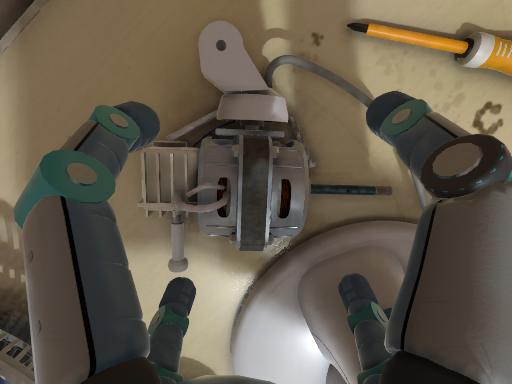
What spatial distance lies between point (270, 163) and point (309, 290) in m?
0.123

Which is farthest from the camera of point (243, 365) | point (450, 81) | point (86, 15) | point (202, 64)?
point (243, 365)

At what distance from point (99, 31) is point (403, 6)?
0.752 ft

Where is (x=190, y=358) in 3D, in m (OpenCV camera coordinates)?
(-0.063, 0.161, 0.273)

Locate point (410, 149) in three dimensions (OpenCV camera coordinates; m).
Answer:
(0.039, -0.011, 0.071)

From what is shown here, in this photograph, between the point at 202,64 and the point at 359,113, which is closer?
the point at 202,64

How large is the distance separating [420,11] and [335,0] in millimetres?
68

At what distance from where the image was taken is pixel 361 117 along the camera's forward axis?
234 mm

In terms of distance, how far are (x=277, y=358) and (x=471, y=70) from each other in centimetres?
29.2

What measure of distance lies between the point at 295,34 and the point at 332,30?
0.095 ft

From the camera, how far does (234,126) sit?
9.00 inches

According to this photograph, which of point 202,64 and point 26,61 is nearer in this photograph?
point 202,64

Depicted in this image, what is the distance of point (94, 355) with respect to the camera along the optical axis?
4.1 centimetres

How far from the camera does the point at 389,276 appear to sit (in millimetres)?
213

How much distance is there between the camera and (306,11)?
0.701 feet

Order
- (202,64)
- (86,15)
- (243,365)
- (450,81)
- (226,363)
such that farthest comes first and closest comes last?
(226,363)
(243,365)
(450,81)
(86,15)
(202,64)

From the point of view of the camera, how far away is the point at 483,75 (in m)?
0.232

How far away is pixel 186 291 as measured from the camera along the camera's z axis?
142mm

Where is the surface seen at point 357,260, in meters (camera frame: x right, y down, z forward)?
(0.082, 0.055, 0.229)

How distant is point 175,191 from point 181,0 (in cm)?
14.5

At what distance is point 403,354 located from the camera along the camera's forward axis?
0.044 meters

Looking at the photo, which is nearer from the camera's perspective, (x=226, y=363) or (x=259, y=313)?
(x=259, y=313)

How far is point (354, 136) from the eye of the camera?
237mm
